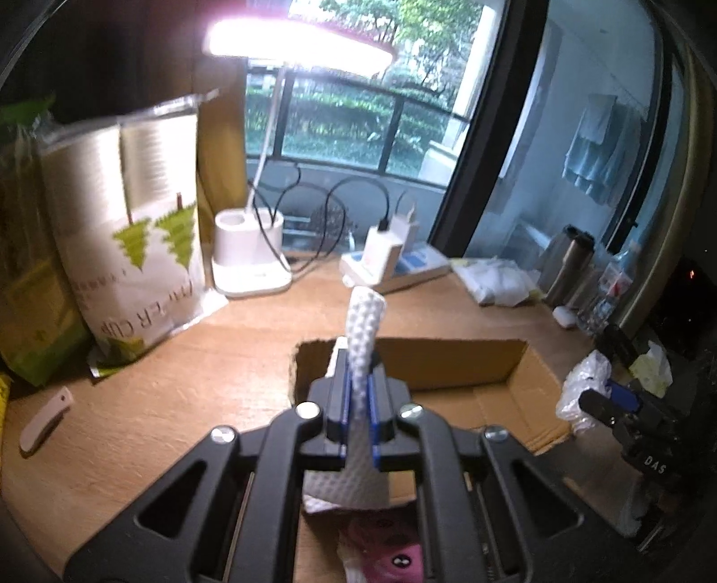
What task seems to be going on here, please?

The gripper seems to be holding a piece of white textured material by an open cardboard box, perhaps to put it in or take it out.

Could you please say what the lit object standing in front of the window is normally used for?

It is a lamp, normally used to light up a desk or work area.

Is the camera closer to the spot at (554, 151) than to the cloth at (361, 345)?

no

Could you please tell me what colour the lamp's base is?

White

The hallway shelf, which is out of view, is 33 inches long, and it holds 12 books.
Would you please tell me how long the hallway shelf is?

The hallway shelf is 33 inches long.

